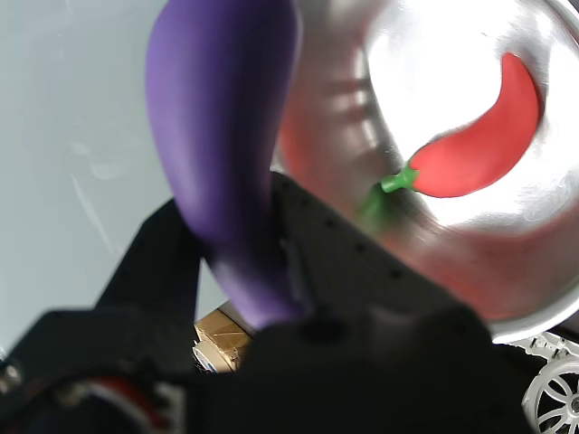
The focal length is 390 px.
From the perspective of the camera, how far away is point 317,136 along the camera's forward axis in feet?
0.856

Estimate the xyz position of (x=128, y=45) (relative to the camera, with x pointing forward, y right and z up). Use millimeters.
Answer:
(362, -164, 189)

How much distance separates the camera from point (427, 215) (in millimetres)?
275

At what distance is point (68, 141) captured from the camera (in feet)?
1.156

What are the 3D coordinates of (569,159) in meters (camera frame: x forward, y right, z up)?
(0.181, 0.180, 0.037)

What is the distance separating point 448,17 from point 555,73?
77 millimetres

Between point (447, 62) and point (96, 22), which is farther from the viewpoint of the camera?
point (96, 22)

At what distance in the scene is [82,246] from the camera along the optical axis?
1.318ft

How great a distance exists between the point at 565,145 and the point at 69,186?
1.460ft

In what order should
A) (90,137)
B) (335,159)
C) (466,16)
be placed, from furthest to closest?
(90,137) > (335,159) > (466,16)

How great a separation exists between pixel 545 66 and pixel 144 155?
403mm

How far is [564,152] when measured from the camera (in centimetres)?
18.2

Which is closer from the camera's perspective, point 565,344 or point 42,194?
point 565,344

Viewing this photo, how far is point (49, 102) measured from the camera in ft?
1.060

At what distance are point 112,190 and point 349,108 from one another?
281 mm

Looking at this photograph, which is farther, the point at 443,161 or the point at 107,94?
the point at 107,94

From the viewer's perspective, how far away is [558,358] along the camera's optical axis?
228 mm

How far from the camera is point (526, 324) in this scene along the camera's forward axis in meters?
0.155

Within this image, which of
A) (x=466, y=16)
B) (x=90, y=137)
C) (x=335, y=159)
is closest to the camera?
(x=466, y=16)

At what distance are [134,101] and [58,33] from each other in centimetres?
12.7

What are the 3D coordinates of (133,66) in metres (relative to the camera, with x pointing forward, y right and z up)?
(0.376, -0.161, 0.168)

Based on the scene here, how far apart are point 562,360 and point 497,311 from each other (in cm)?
13.1

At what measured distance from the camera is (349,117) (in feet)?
0.885
